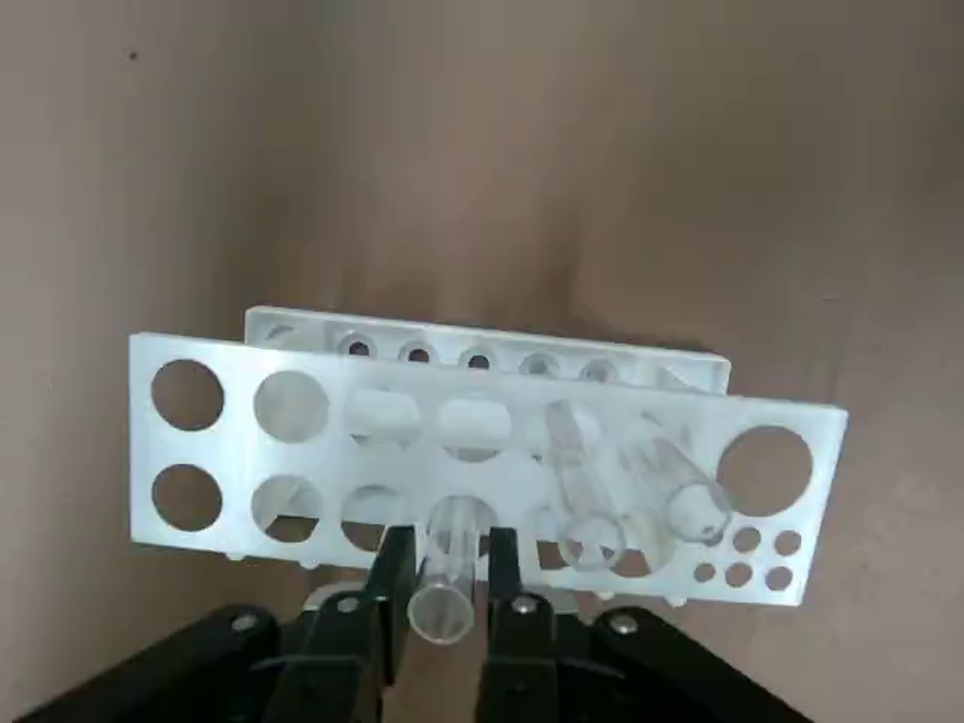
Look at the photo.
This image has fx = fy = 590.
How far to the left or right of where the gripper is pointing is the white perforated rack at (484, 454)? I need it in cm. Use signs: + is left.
-0.8
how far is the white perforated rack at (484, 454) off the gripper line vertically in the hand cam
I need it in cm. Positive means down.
-2.2
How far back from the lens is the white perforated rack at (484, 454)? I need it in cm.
17.9
